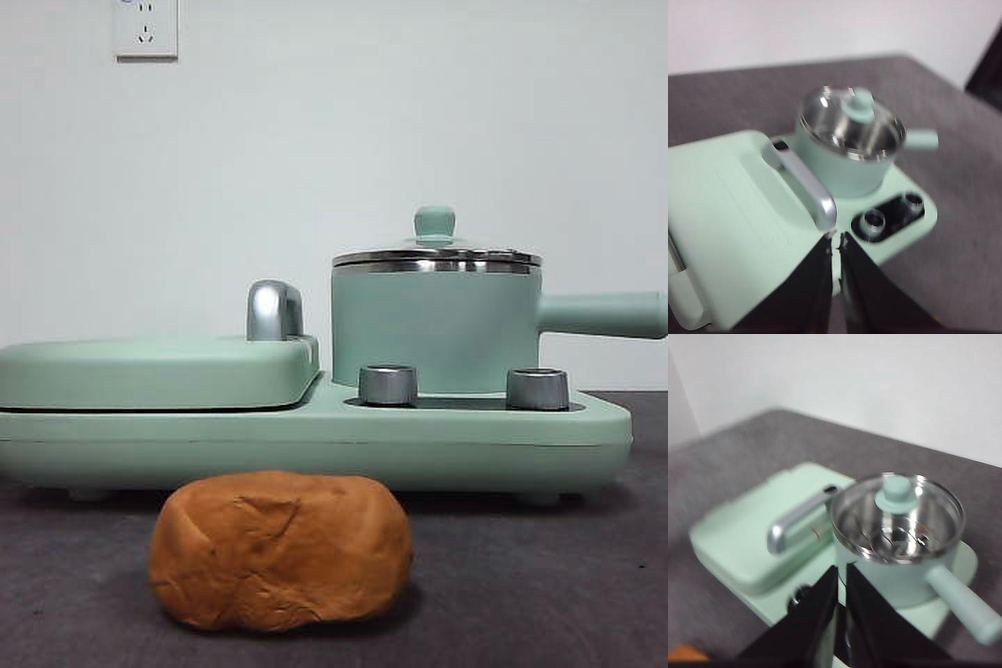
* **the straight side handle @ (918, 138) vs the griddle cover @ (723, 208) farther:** the straight side handle
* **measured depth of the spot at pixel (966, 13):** 118.5 cm
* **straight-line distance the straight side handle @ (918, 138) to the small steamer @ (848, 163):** 16.9 cm
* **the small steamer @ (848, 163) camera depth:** 40.2 cm
